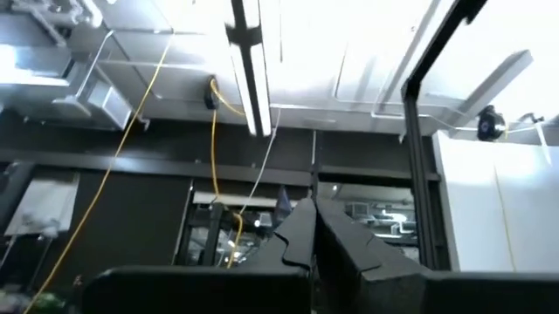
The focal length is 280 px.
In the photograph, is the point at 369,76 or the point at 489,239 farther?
the point at 489,239

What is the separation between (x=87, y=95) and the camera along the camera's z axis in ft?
6.316

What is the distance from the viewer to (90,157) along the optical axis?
7.274 feet

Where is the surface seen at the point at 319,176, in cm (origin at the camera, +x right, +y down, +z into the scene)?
(28.9, 13.1, 219.9)

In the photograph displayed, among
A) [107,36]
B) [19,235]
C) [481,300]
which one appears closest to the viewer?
[481,300]

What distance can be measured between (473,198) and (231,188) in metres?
1.889

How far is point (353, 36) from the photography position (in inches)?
59.08

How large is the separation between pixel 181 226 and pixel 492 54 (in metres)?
2.270

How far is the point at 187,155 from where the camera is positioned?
2.292 metres

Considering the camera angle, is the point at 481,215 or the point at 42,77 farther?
the point at 481,215

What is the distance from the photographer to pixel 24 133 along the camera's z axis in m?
2.283

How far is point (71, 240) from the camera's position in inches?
80.27

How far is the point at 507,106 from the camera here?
1898mm

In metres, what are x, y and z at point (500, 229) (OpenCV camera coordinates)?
(1.635, 0.525, 2.088)

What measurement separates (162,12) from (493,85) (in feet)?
6.320

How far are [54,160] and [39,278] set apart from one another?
86.4 centimetres

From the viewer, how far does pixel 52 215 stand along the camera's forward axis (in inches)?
82.51

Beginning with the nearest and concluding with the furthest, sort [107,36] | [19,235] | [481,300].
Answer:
[481,300], [107,36], [19,235]

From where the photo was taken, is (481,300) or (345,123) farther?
(345,123)

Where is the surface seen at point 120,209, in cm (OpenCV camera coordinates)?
(-124.2, 38.4, 215.3)

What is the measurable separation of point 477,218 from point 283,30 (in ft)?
6.437

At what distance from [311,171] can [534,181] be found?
177.3 centimetres

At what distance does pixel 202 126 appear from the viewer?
7.876 feet
